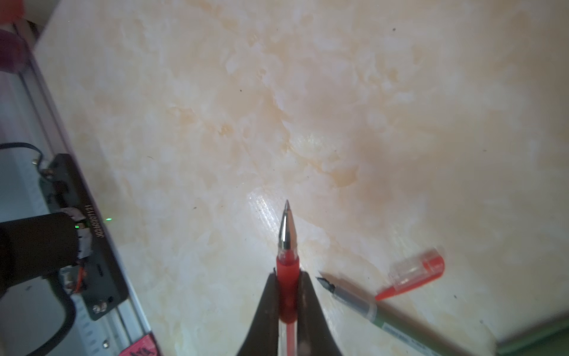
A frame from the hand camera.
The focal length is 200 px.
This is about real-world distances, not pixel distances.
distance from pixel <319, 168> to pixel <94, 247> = 11.2 in
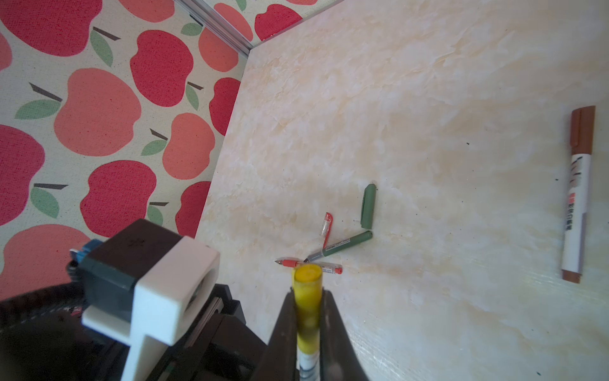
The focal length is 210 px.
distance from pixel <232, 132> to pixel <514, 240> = 24.8 in
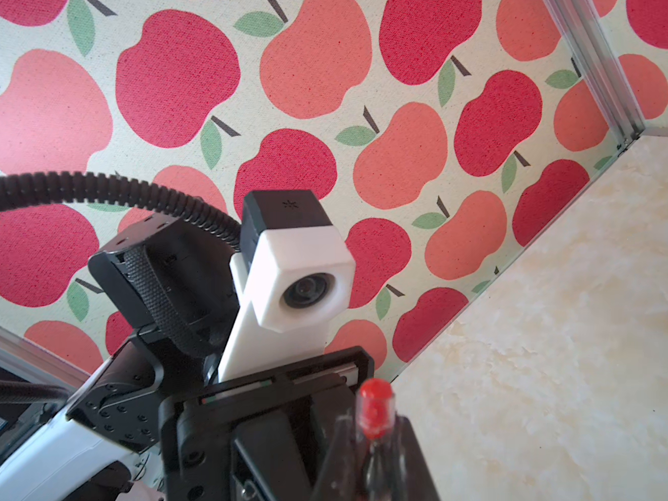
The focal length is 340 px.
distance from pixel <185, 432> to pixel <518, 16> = 27.2 in
